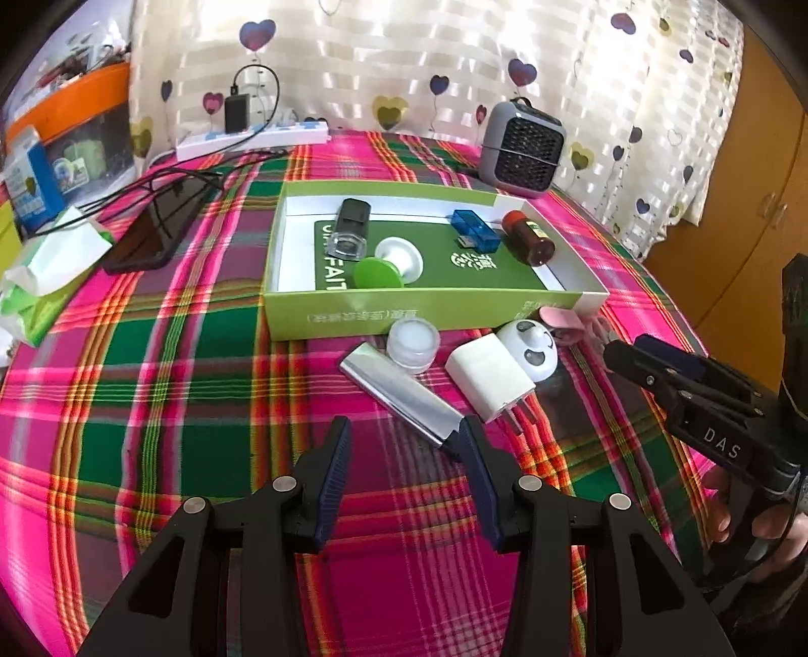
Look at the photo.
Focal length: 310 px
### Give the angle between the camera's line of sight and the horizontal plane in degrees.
47

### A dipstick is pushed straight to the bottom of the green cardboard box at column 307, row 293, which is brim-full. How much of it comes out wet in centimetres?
3.3

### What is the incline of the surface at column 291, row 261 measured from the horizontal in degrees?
2

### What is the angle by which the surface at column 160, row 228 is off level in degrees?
1

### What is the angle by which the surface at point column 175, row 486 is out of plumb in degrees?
90

